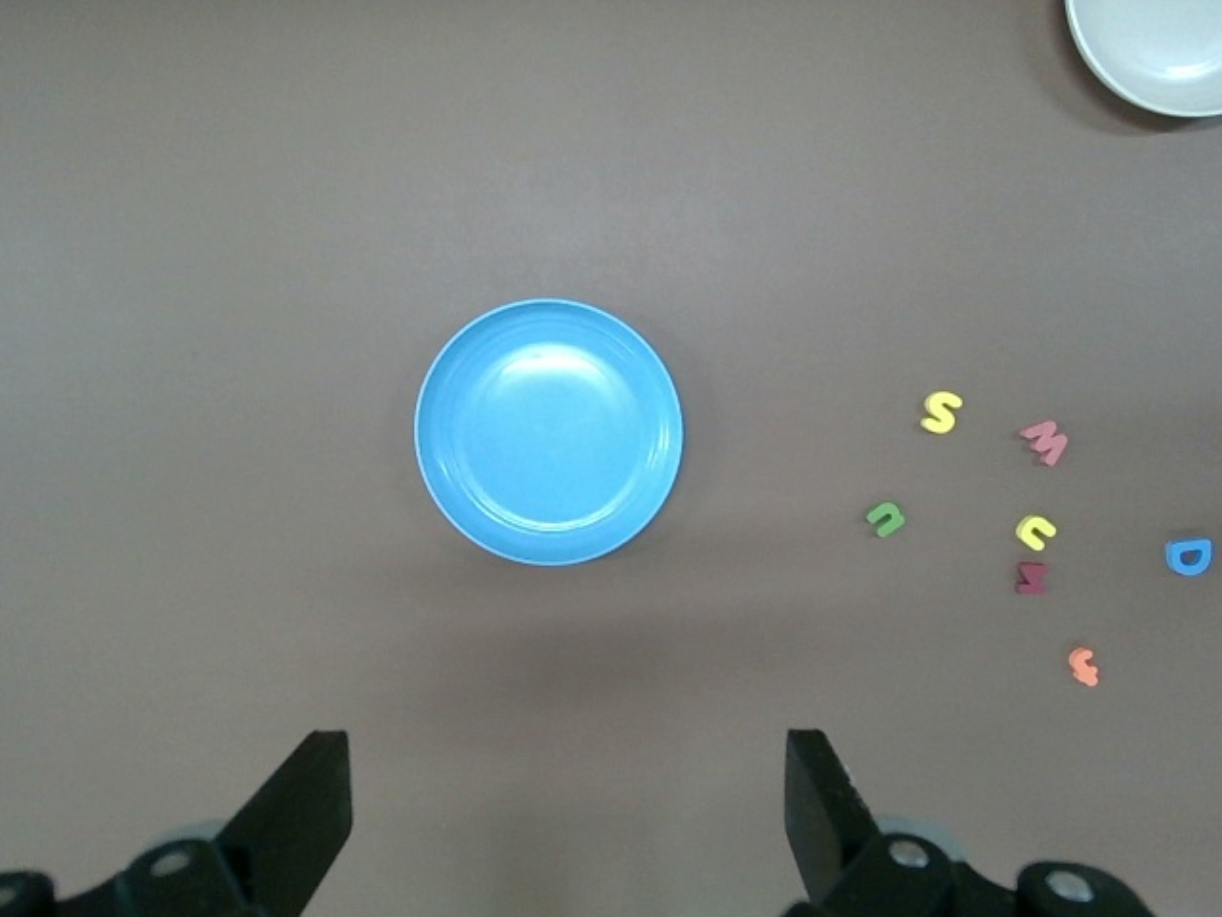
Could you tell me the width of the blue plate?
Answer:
198mm
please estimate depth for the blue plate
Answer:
563mm
